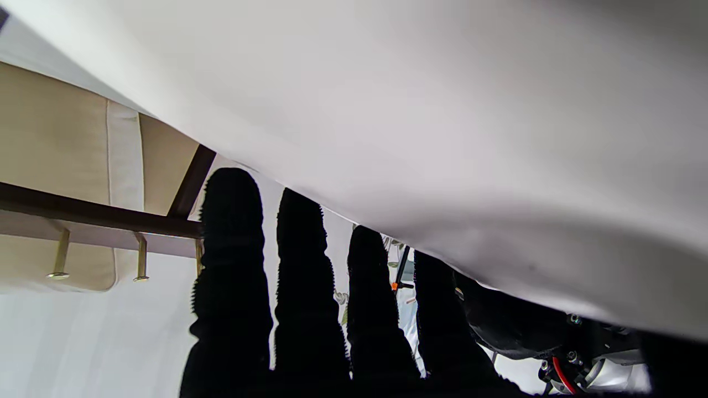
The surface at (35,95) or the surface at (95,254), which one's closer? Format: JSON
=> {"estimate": "surface at (35,95)"}
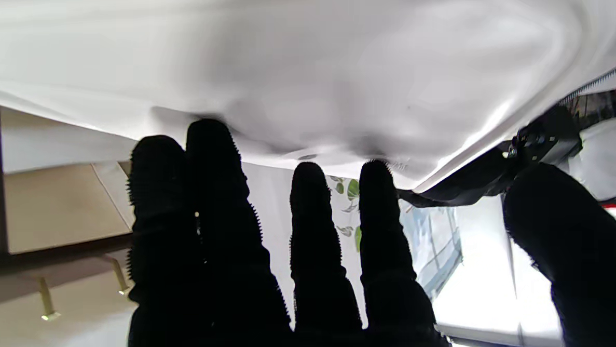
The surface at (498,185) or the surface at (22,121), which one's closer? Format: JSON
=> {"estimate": "surface at (498,185)"}
